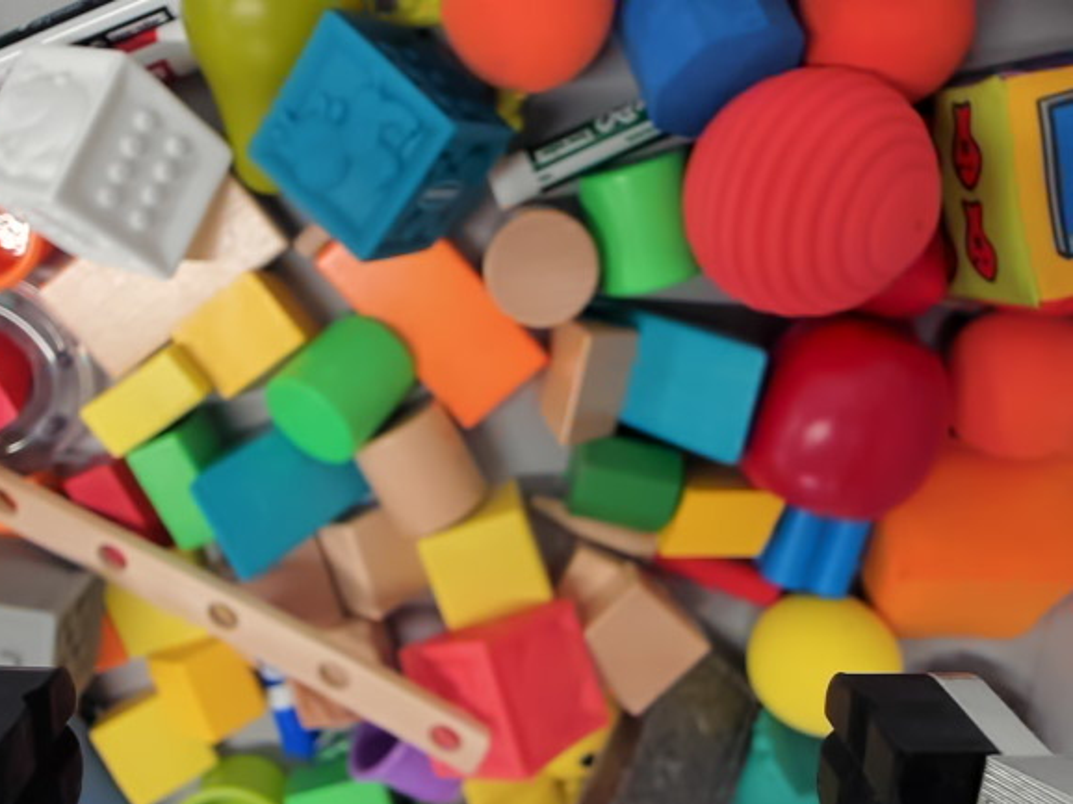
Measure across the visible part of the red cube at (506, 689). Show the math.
Actual span ≈ 5.8 cm
Edges: (484, 624), (534, 772)
Span in pixels = sqrt((534 - 484)^2 + (772 - 624)^2) = 156 px
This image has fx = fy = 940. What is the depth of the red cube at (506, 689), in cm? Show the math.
Distance from the camera = focal length * actual span / span in pixels = 940 * 5.8 / 156 = 34.9 cm
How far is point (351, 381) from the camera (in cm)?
35.2
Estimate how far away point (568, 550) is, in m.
0.428
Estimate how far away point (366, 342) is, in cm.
36.1
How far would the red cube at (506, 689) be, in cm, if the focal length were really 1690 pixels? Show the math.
Distance from the camera = focal length * actual span / span in pixels = 1690 * 5.8 / 156 = 62.8 cm
